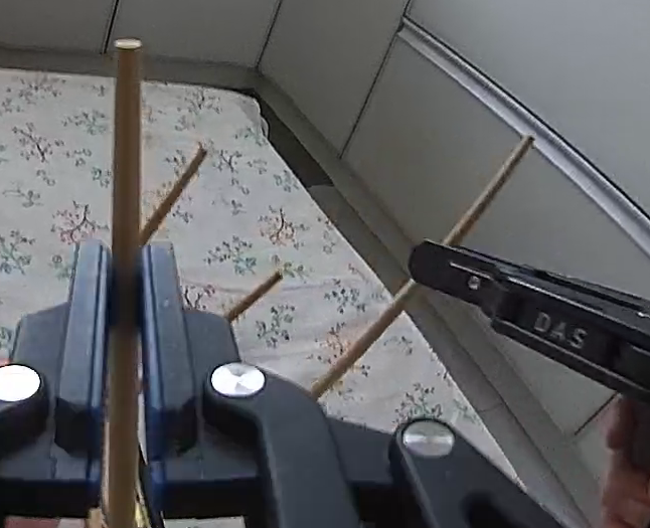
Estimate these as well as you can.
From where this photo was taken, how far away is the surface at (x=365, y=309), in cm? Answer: ~56.9 cm.
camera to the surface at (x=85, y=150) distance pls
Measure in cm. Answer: ~56.0 cm.
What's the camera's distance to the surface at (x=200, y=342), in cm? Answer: ~9.5 cm.
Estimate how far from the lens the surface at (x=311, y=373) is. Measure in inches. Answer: ~19.1 in.
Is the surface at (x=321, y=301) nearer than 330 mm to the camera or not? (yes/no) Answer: No.
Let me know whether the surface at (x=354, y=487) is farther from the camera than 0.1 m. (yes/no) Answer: No.
